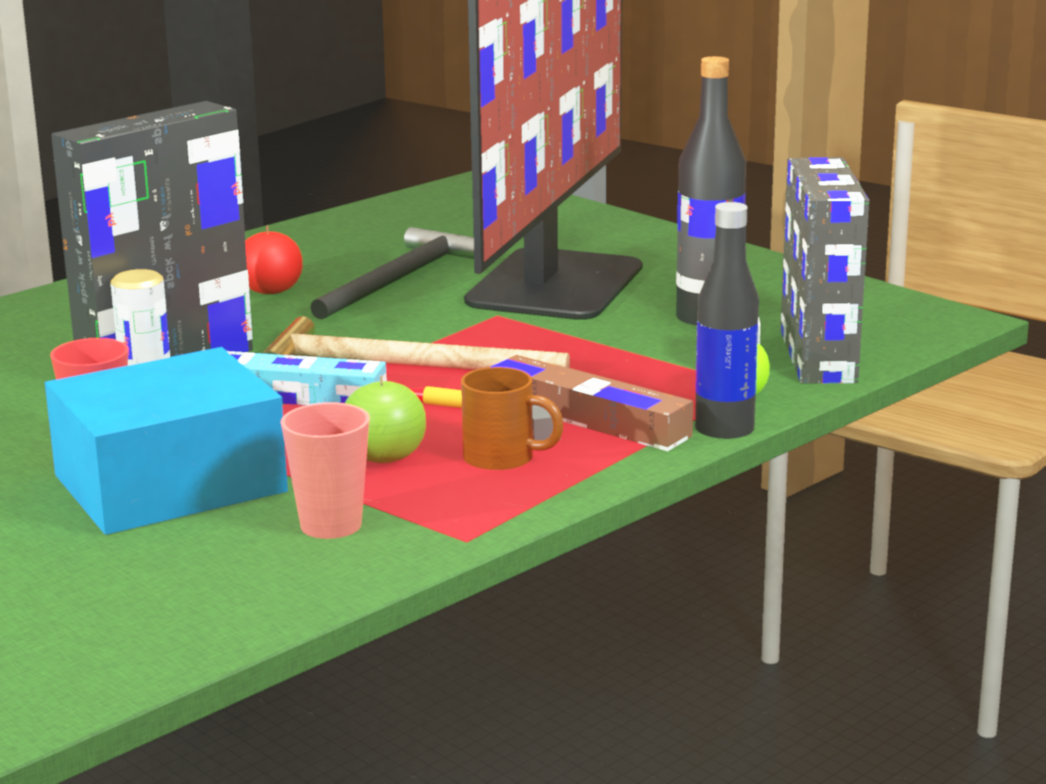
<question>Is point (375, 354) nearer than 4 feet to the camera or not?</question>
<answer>Nope.</answer>
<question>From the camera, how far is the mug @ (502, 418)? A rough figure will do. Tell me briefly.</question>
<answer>Maybe 6 feet.</answer>
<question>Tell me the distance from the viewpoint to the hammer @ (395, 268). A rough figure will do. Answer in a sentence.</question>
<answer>I'd estimate 8 feet.</answer>
